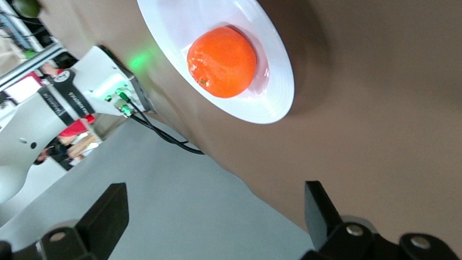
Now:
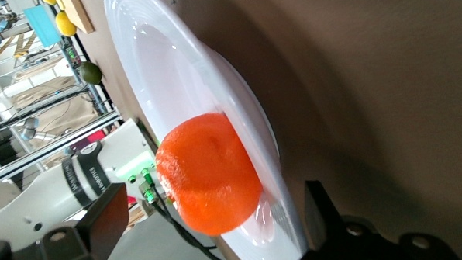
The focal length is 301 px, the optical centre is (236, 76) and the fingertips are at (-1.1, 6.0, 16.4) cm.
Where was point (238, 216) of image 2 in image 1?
[244, 83]
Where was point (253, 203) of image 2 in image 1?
[252, 76]
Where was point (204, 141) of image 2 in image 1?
[226, 43]
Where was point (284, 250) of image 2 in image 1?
[276, 92]
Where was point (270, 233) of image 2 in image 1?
[264, 86]
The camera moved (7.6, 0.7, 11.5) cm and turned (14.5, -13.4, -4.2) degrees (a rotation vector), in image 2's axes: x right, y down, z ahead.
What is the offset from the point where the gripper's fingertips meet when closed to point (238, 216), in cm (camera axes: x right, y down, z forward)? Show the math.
Match in image 1: (244, 83)
Lens distortion: small
Without the rotation = (244, 83) rotated by (-14.5, 13.4, 4.2) degrees = (315, 167)
Shift in x = 315 - 238 = 77 px
Pixels from centre = 315 - 236 = 79 px
Depth = (focal length * move right - pixels from centre * move ahead) / shift = (301 * 7.6 - 79 * 11.5) / 77 = (2287.6 - 908.5) / 77 = 1379.1 / 77 = 17.9 cm
Right of the camera = (x - centre x) * depth / focal length = (238 - 236) * 17.9 / 301 = 0.1 cm
Down from the camera = (y - centre y) * depth / focal length = (216 - 76) * 17.9 / 301 = 8.3 cm
From the fingertips = (right, down, depth) - fingertips = (0.1, 8.3, 17.9) - (-1.1, 6.0, 16.4) = (1.2, 2.3, 1.5) cm
Is that point where the fingertips would close? no
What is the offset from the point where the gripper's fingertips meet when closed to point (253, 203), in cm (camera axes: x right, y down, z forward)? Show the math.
Match in image 1: (252, 76)
Lens distortion: small
Without the rotation = (252, 76) rotated by (-14.5, 13.4, 4.2) degrees = (324, 160)
Shift in x = 324 - 253 = 71 px
Pixels from centre = 324 - 236 = 88 px
Depth = (focal length * move right - pixels from centre * move ahead) / shift = (301 * 7.6 - 88 * 11.5) / 71 = (2287.6 - 1012) / 71 = 1275.6 / 71 = 18.0 cm
Right of the camera = (x - centre x) * depth / focal length = (253 - 236) * 18.0 / 301 = 1.0 cm
Down from the camera = (y - centre y) * depth / focal length = (203 - 76) * 18.0 / 301 = 7.6 cm
From the fingertips = (right, down, depth) - fingertips = (1.0, 7.6, 18.0) - (-1.1, 6.0, 16.4) = (2.1, 1.6, 1.6) cm
Is that point where the fingertips would close? no
